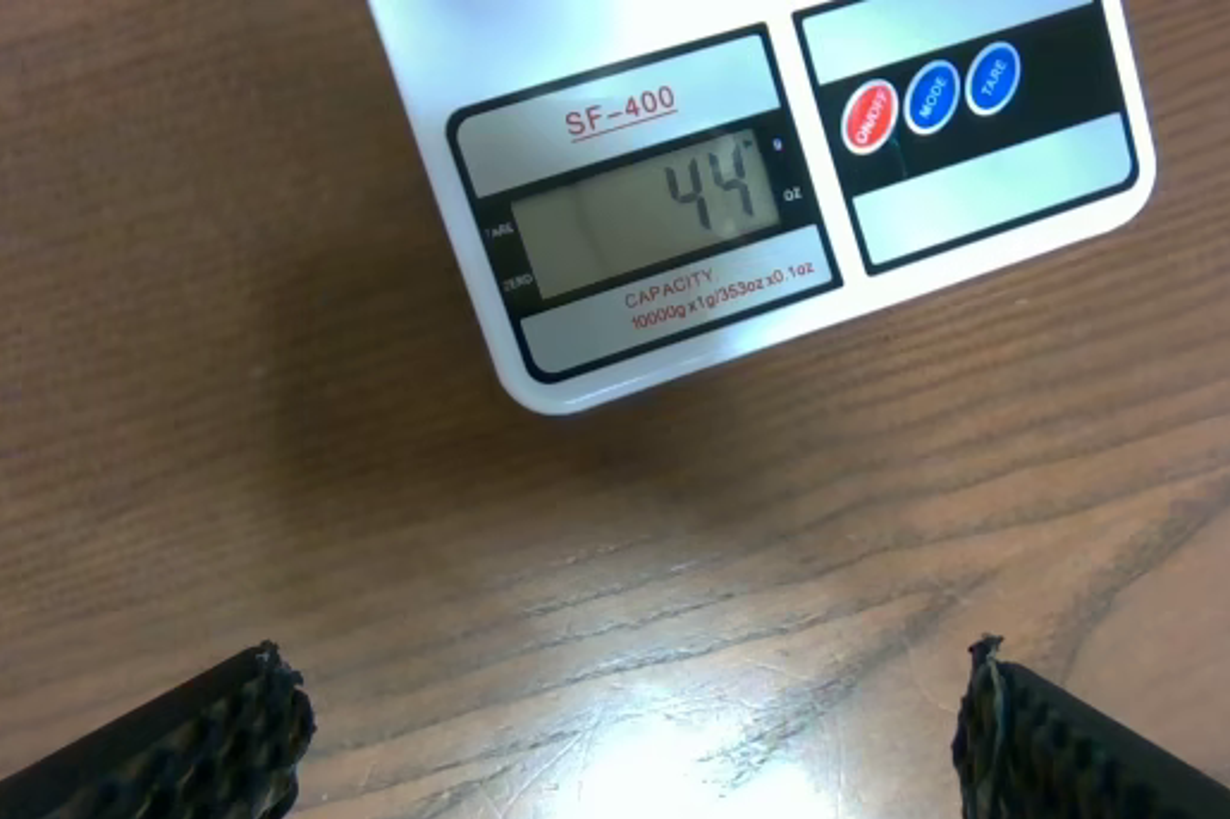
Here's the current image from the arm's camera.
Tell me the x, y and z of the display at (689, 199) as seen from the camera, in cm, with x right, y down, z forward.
(1.0, -4.6, 15.4)
